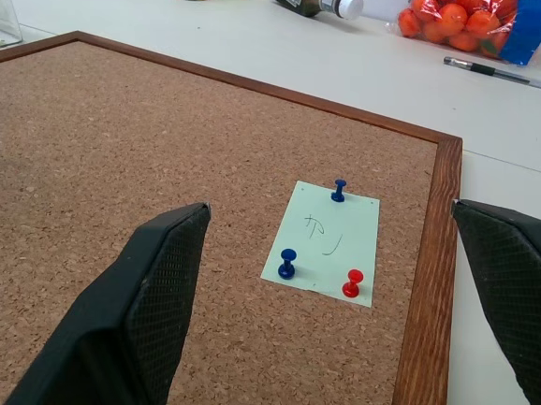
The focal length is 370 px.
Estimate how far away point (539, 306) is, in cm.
6.7
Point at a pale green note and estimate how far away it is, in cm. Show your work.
Pixel: (331, 234)
Opposite edges: (279, 229), (375, 253)
Apparent size = √((375 − 279)² + (253 − 229)²) = 99 px
Physical size ≈ 5.0 cm
Depth = focal length × physical size / apparent size = 370 × 5.0 / 99 = 18.7 cm
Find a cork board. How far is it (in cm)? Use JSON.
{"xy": [119, 134], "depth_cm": 24.5}
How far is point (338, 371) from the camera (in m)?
0.137
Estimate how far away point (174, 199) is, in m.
0.201
